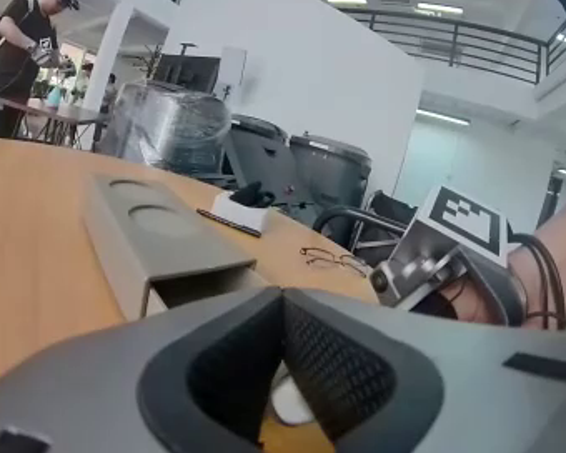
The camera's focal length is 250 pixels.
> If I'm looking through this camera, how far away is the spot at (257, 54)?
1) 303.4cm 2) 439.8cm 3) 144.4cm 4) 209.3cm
1) 303.4cm
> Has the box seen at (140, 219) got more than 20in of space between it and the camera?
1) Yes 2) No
2) No
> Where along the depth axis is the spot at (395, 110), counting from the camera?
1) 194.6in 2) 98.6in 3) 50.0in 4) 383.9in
2) 98.6in
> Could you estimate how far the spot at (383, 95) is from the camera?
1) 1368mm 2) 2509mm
2) 2509mm
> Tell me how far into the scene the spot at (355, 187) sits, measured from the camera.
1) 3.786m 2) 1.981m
2) 1.981m
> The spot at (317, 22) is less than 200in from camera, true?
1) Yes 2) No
1) Yes
